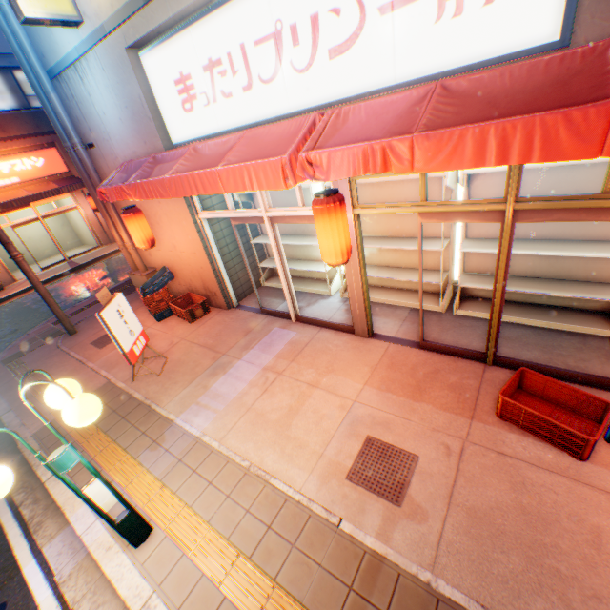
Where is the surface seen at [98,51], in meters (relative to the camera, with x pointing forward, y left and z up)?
(5.61, 3.80, 4.65)

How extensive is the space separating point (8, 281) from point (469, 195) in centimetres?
1943

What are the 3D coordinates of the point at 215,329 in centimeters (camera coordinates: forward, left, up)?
(727, 213, -58)

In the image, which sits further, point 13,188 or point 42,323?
point 13,188

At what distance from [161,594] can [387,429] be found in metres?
3.04

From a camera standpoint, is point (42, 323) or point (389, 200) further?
point (42, 323)

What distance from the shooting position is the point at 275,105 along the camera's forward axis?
449 centimetres

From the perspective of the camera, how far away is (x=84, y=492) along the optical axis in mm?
2963

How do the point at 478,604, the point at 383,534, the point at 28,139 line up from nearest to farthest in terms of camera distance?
the point at 478,604 → the point at 383,534 → the point at 28,139

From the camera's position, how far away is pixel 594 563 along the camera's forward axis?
8.68ft

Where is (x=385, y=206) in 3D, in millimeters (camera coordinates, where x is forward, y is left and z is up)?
(4336, -1145, 1402)

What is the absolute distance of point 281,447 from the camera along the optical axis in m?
4.23

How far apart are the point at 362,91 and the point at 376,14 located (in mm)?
695

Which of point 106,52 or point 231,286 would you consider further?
point 231,286

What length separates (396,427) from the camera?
4129 mm

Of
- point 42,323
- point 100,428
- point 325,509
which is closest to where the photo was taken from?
point 325,509

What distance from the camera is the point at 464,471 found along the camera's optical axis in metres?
3.49

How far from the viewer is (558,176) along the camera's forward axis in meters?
4.43

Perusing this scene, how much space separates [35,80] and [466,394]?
34.8 feet

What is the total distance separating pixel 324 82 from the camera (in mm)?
3959

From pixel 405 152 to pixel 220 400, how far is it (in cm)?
456

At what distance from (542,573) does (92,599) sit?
14.9 feet

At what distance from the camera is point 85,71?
6098mm
